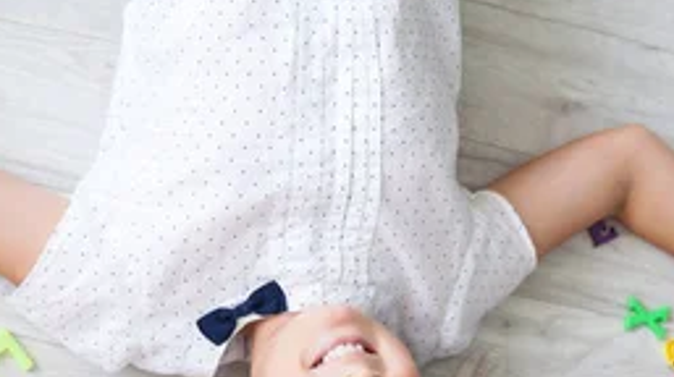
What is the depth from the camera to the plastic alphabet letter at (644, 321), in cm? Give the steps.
Edges: (625, 311), (669, 324)
Physical span across the view ≈ 5.1 cm
Span in pixels = √((669 - 625)² + (324 - 311)²) = 46 px
Focal length ≈ 1220 px
Distance = focal length × physical span / span in pixels = 1220 × 5.1 / 46 = 135.3 cm
